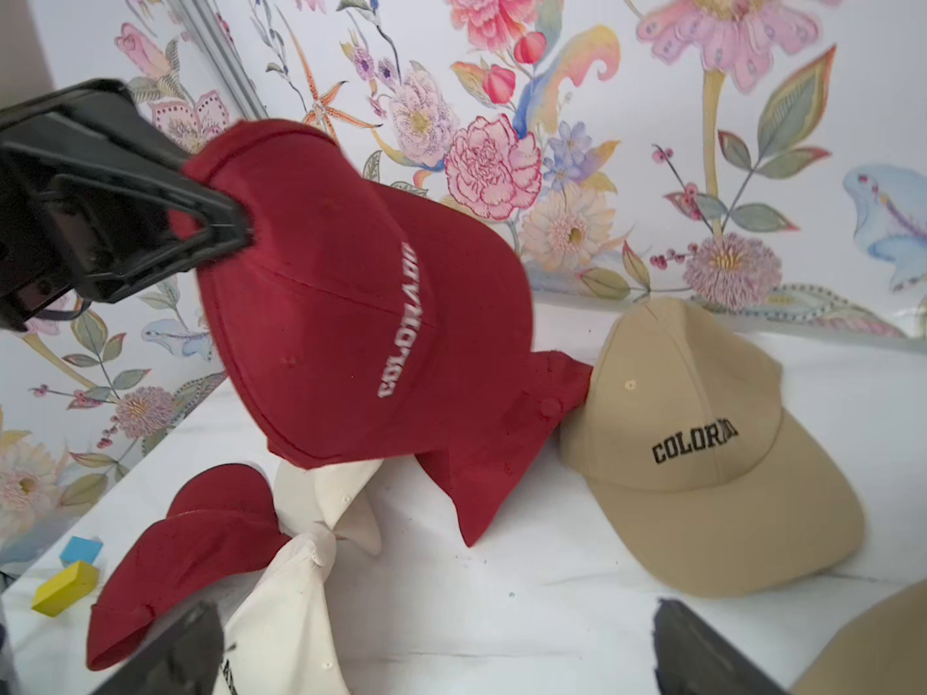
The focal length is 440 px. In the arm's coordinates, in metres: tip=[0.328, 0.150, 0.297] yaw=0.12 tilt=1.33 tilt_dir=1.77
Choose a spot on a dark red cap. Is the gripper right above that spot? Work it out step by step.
Dark red cap: at (367, 305)
Going straight down, the gripper lands: below the image
Gap right in the image ~ -0.027 m
Gap up in the image ~ 0.112 m
Image right, in the arm's axes = (cos(yaw), sin(yaw)) = (cos(0.12), sin(0.12)) = (0.993, 0.120)
Image up, in the arm's axes = (-sin(yaw), cos(yaw)) = (-0.120, 0.993)
Move = gap right * image right + gap up * image up = -0.027 * (0.993, 0.120) + 0.112 * (-0.120, 0.993) = (-0.040, 0.108) m
Goal = tip + move = (0.328, 0.150) + (-0.040, 0.108) = (0.288, 0.258) m
Length of the move = sqrt((-0.040)**2 + 0.108**2) = 0.115 m
Lined up (within 0.02 m)? 0.115 >= 0.02, so no
